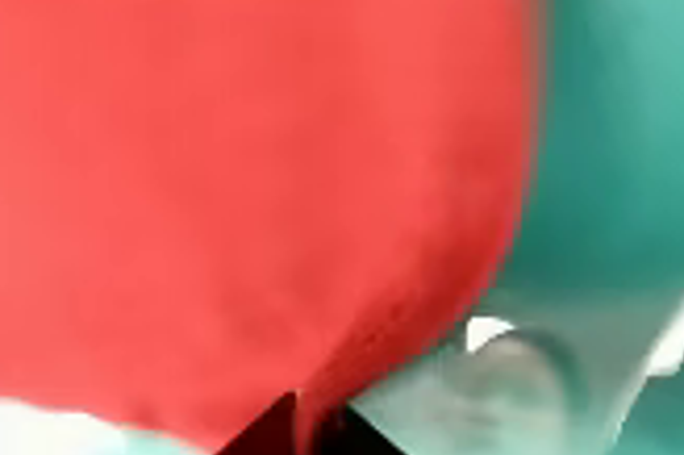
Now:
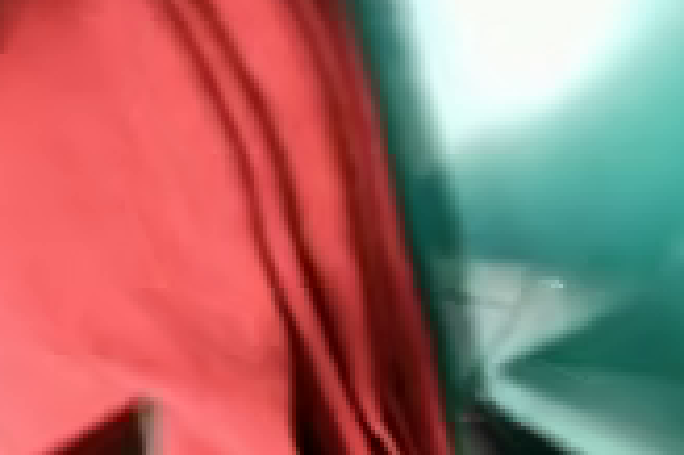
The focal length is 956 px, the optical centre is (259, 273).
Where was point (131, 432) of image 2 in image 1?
on the gripper
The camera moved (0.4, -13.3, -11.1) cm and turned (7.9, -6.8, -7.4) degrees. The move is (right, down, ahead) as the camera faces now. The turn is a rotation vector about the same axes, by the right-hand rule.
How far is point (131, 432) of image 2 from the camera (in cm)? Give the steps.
Match in image 1: it moves with the camera, so can't triangulate
Depth by eye ≈ 14.9 cm
